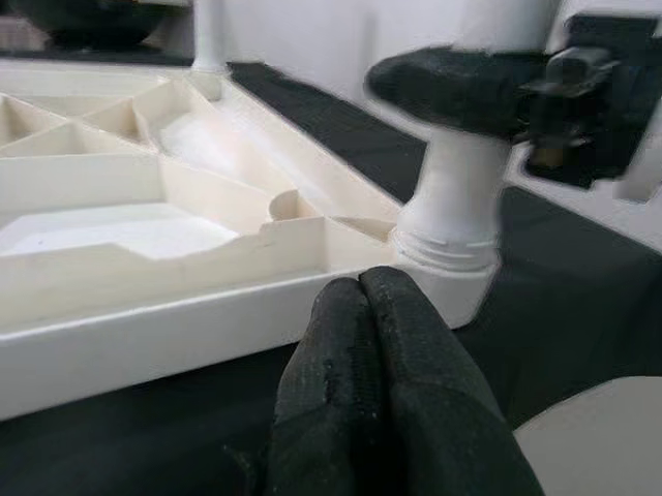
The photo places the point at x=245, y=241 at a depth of 20 cm.
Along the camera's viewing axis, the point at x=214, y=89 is 47 cm out.
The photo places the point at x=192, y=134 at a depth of 38 cm.
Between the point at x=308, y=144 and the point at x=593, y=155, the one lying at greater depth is the point at x=308, y=144.
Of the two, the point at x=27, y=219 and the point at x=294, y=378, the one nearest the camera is the point at x=294, y=378.
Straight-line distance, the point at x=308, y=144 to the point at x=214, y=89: 22 cm.
